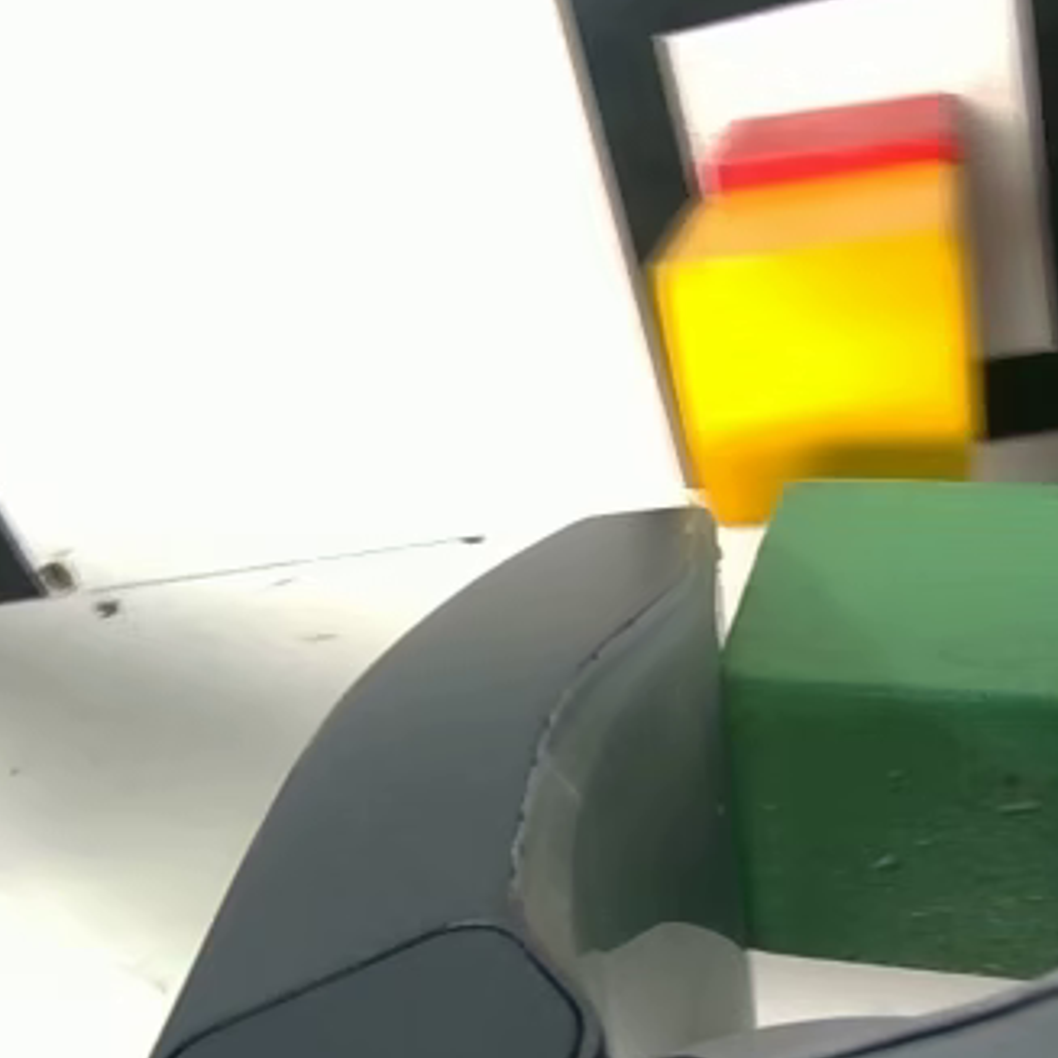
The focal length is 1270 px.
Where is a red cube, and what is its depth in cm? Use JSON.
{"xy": [836, 143], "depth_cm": 20.0}
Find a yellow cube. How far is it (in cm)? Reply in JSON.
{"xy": [816, 363], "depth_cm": 17.0}
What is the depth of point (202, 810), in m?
0.35
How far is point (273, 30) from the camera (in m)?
0.24
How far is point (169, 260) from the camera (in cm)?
26.4
